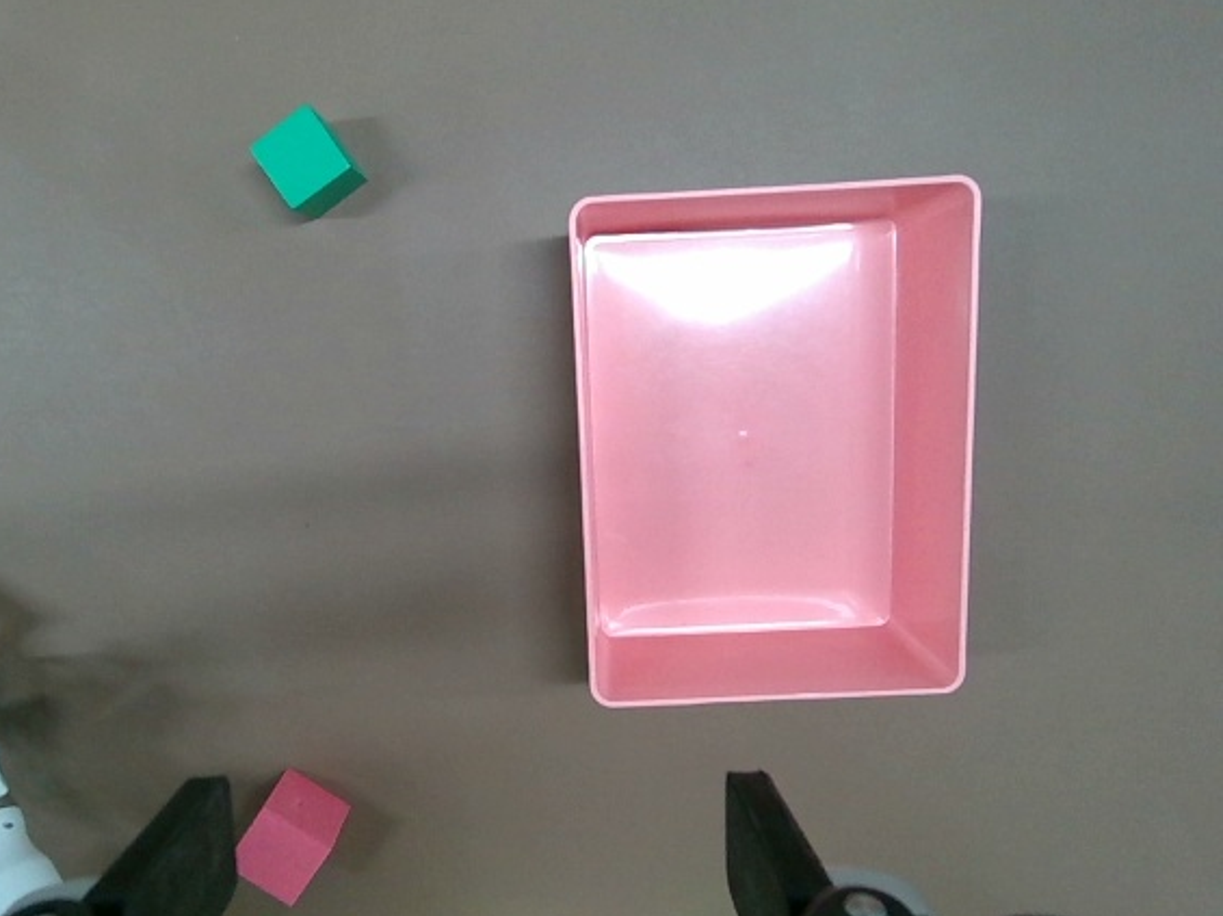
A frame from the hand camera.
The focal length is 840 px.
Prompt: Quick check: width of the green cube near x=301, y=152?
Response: 5.1 cm

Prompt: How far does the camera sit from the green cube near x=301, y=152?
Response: 53.8 cm

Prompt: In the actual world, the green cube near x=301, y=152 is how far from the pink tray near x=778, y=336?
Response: 34.6 cm

